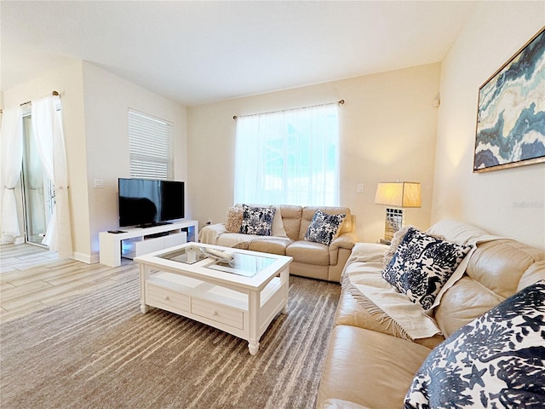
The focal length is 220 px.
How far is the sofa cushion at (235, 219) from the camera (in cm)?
329.9
